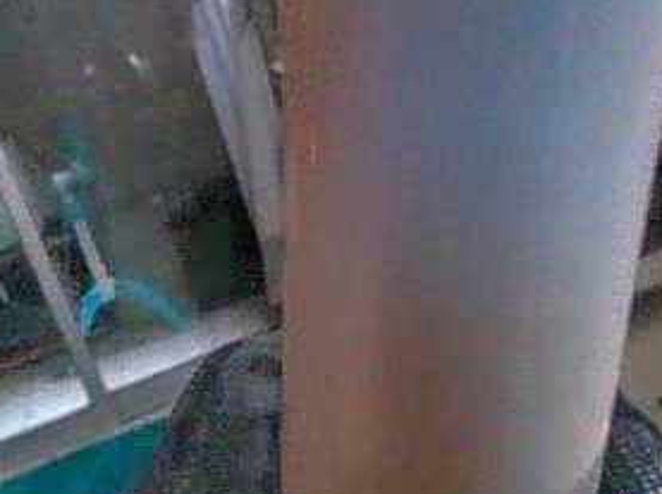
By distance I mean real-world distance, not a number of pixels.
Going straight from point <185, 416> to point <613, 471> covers 31 millimetres.
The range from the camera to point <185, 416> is 72 millimetres.
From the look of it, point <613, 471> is 64 millimetres from the camera.
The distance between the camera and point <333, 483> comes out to 59 millimetres.
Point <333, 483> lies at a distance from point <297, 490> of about 3 millimetres.
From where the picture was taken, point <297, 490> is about 61 millimetres away.
